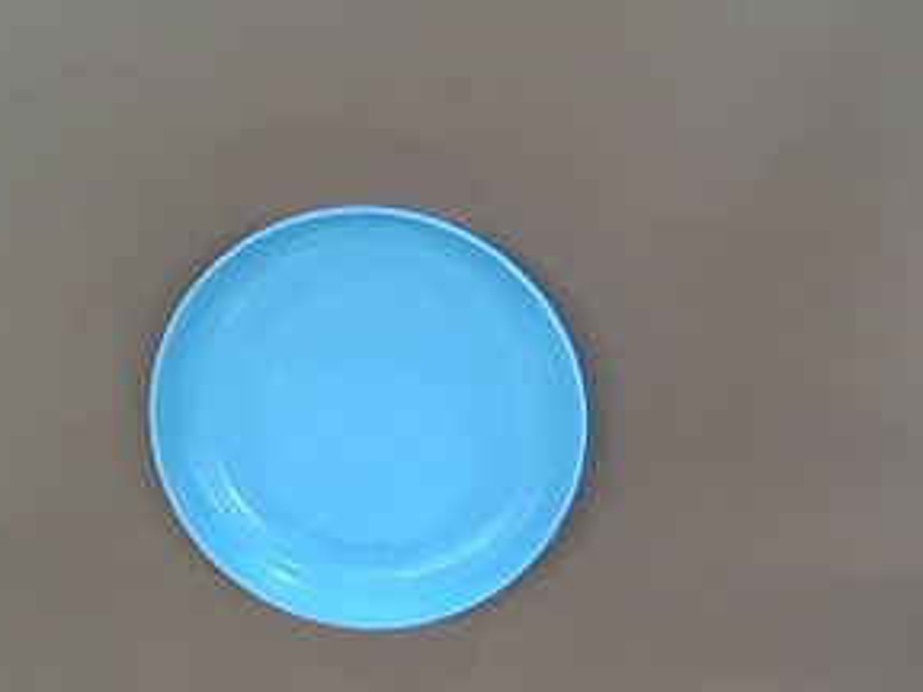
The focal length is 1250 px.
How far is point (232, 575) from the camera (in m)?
0.589
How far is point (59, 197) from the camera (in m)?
0.566
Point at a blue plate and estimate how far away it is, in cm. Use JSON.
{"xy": [366, 386], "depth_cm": 57.8}
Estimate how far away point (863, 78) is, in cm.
54.1
